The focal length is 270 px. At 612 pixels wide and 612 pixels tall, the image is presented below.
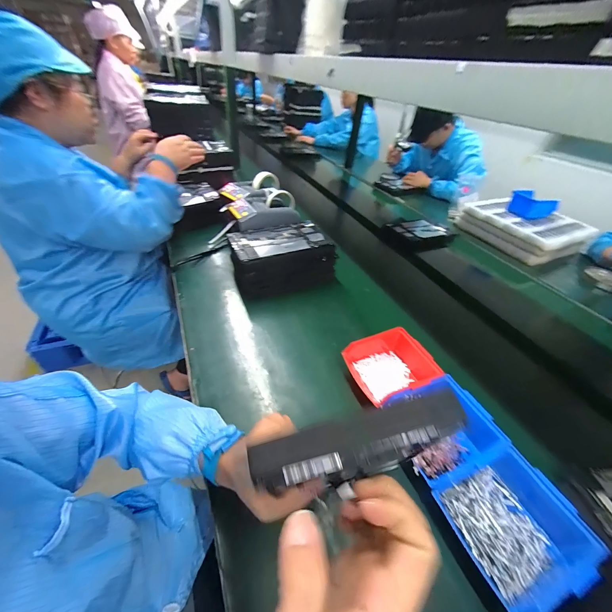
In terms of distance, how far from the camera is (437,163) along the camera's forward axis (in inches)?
55.15

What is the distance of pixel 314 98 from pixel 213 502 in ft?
8.872

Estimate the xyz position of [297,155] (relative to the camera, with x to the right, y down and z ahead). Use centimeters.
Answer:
(-5.9, -109.2, 194.1)

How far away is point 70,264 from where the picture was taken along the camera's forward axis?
683 mm

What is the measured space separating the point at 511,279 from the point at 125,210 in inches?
49.29

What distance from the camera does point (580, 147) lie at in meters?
1.550

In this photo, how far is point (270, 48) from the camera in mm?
827

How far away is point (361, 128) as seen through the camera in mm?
1858

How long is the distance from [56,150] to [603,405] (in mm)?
1279

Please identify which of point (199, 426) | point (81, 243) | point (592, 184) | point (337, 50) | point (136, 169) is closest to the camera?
point (199, 426)

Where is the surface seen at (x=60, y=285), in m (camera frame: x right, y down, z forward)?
(-0.642, -0.052, 0.698)

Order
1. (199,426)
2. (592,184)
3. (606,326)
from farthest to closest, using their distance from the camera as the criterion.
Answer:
1. (592,184)
2. (606,326)
3. (199,426)

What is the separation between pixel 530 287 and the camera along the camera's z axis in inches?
38.19

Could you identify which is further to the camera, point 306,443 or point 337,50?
point 337,50

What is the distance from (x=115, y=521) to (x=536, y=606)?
1.554 ft

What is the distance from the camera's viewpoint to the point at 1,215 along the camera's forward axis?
0.605 m

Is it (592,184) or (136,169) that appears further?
(592,184)

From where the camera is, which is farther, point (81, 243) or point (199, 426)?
point (81, 243)

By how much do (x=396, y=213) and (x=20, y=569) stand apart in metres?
1.649

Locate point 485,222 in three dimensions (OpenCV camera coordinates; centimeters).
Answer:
(68.8, -32.0, 102.2)

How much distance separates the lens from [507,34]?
0.973ft

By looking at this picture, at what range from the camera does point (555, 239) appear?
88.8 centimetres

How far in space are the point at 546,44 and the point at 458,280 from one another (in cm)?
93.0
